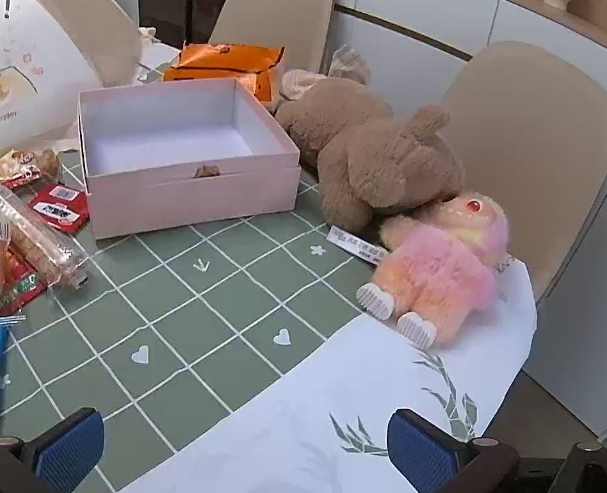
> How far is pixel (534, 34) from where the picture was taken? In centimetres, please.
~96.0 cm
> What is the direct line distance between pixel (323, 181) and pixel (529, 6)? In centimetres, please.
~88.8 cm
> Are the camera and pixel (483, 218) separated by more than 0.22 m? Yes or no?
yes
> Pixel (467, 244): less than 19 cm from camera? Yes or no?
no
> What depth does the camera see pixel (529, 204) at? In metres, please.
~0.897 m
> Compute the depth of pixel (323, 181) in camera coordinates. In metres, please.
~0.457 m
